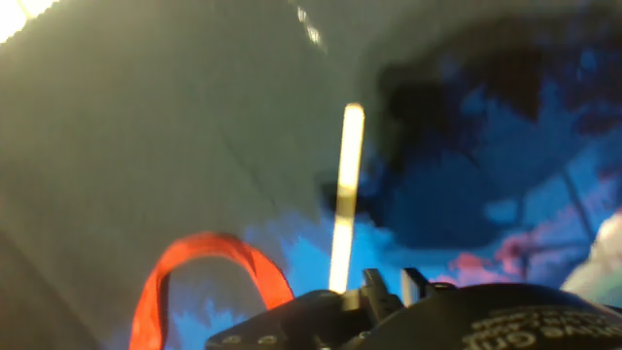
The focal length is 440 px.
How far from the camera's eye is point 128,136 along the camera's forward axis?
0.356m

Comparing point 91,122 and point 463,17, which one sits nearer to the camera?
point 463,17

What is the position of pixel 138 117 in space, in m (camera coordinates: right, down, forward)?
(-0.143, -0.048, 0.352)

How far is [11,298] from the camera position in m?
0.396

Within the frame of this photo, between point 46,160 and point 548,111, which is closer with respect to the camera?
point 548,111

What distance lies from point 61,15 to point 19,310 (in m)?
0.263

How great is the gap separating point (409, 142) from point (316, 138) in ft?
0.244

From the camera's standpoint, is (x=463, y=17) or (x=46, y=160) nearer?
(x=463, y=17)

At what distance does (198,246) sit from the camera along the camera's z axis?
1.200 ft

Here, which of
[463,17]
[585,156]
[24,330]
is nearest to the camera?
[463,17]

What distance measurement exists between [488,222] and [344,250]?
0.121m

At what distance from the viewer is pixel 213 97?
34.6 centimetres

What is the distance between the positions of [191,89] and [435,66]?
0.620 ft

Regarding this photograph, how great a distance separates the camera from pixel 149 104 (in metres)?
0.349

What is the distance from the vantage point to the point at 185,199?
1.207ft

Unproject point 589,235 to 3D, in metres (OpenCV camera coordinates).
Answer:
(0.225, 0.049, 0.364)

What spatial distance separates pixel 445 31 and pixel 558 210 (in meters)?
0.172

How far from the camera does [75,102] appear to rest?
1.150 ft

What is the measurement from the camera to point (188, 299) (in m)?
0.392

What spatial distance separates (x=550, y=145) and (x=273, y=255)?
0.241 metres

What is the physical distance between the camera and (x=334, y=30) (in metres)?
0.330

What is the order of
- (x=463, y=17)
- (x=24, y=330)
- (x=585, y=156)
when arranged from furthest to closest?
(x=24, y=330) > (x=585, y=156) > (x=463, y=17)

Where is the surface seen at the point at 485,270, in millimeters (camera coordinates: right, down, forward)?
(143, 80, 375)
